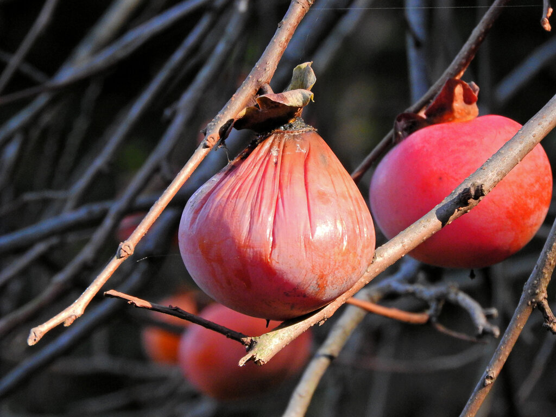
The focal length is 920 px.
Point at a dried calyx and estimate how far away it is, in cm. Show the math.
Location: (280, 104)
Endpoints: (238, 129), (316, 77)
Size in the image = sqrt((316 - 238)^2 + (129 - 77)^2) = 94 px
Physical size ≈ 3.3 cm
Distance from the camera = focal length * physical size / size in the image = 920 * 3.3 / 94 = 32.3 cm
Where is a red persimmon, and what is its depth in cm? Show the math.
Location: (278, 228)
Endpoints: (200, 286), (348, 175)
Size in the image = sqrt((348 - 200)^2 + (286 - 175)^2) = 185 px
Physical size ≈ 6.2 cm
Distance from the camera = focal length * physical size / size in the image = 920 * 6.2 / 185 = 30.8 cm
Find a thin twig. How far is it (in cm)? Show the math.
Location: (181, 315)
Endpoints: (107, 291), (251, 340)
Size in the image = sqrt((251 - 107)^2 + (340 - 291)^2) = 152 px
Physical size ≈ 4.9 cm
Distance from the camera = focal length * physical size / size in the image = 920 * 4.9 / 152 = 29.7 cm
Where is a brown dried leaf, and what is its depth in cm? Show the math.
Location: (441, 108)
Endpoints: (393, 133), (478, 90)
Size in the image = sqrt((478 - 393)^2 + (133 - 90)^2) = 95 px
Physical size ≈ 4.0 cm
Distance from the camera = focal length * physical size / size in the image = 920 * 4.0 / 95 = 38.7 cm
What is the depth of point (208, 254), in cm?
31.0
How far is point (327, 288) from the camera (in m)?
0.309
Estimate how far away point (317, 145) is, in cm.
32.7
